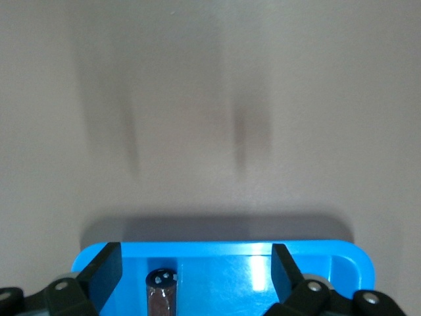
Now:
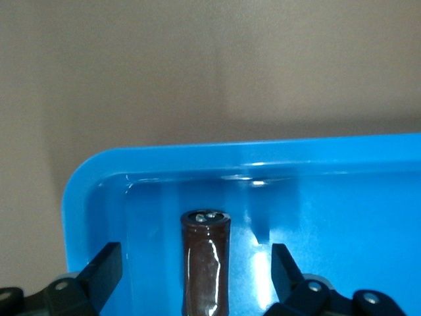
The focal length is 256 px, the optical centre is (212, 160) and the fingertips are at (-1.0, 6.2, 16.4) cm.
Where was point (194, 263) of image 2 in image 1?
[152, 309]
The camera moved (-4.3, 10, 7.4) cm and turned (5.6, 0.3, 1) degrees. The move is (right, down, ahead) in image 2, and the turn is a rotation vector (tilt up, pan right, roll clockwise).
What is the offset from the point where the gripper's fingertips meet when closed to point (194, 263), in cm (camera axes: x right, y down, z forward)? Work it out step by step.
Match in image 1: (152, 309)
Lens distortion: small
Without the rotation = (152, 309) rotated by (-5.6, -0.3, -1) degrees = (150, 346)
Parallax in y = 346 − 263 = 83 px
Pixels from centre = 346 − 160 = 186 px
Depth = (focal length × move down − pixels from centre × move ahead) / parallax = (256 × 10 − 186 × 7.4) / 83 = (2560 − 1376.4) / 83 = 1183.6 / 83 = 14.3 cm
Right of the camera = (x − centre x) × depth / focal length = (194 − 212) × 14.3 / 256 = -1.0 cm
Down from the camera = (y − centre y) × depth / focal length = (263 − 160) × 14.3 / 256 = 5.8 cm
Offset = (right, down, depth) − fingertips = (-1.0, 5.8, 14.3) − (-1.0, 6.2, 16.4) = (0.0, -0.4, -2.1) cm
Would closing now pinch that exact spot? yes
